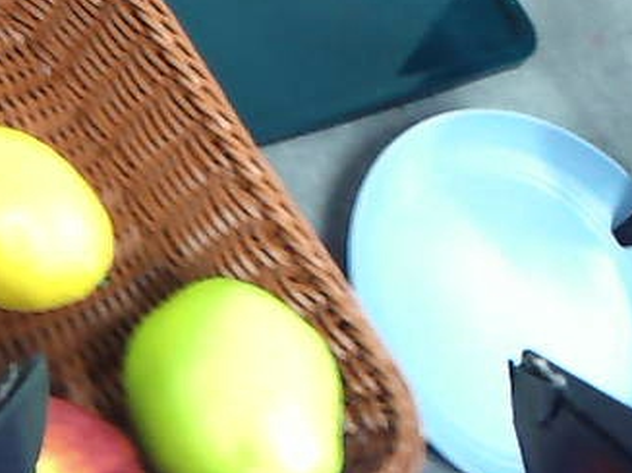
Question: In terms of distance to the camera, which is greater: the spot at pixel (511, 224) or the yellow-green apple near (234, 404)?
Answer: The spot at pixel (511, 224).

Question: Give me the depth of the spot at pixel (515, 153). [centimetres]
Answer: Around 48.8 cm.

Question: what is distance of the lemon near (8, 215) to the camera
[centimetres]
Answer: Around 28.7 cm.

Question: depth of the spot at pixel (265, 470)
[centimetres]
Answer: Around 26.8 cm.

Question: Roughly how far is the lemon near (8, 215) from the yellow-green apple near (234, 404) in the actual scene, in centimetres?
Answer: Around 9.8 cm.

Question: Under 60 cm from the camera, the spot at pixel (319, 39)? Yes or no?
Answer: Yes.

